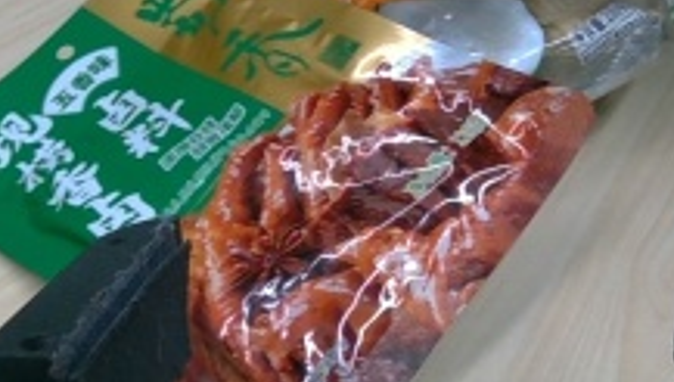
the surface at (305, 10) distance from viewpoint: 0.29 meters
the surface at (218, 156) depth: 0.25 meters
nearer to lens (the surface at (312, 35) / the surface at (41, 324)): The surface at (41, 324)
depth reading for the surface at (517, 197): 0.21 meters
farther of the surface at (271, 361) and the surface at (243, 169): The surface at (243, 169)
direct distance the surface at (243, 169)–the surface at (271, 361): 0.07 meters
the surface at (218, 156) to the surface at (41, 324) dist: 0.18 meters
